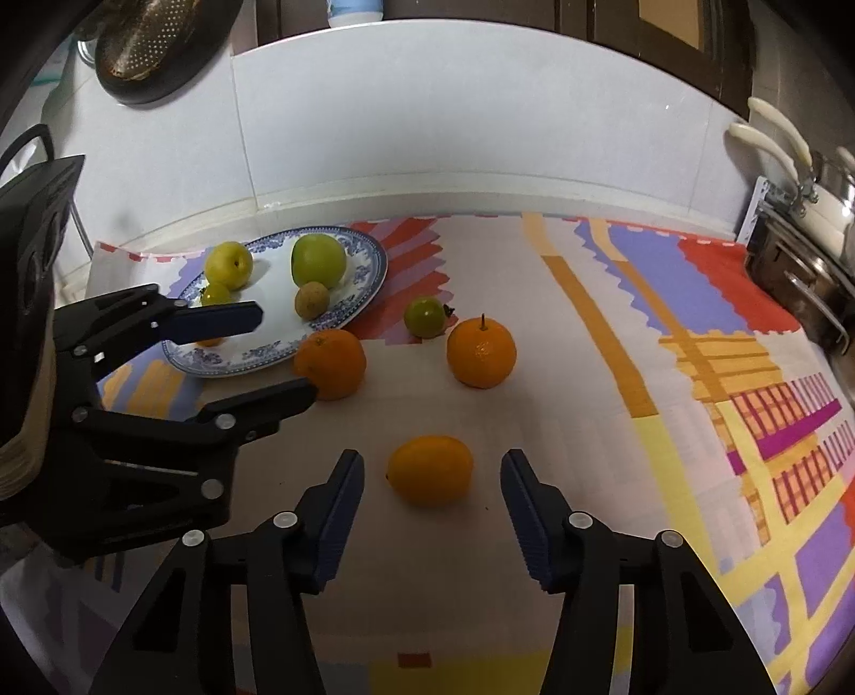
1. The smooth yellow-orange fruit @ (428, 471) — how wide is it in reality?
around 3.5 centimetres
2. Of the smooth yellow-orange fruit @ (428, 471) and the blue-patterned white plate @ (274, 341), which has the smaller depth?
the smooth yellow-orange fruit
3. Depth estimate for the green apple-like fruit @ (319, 259), please.
around 22.7 centimetres
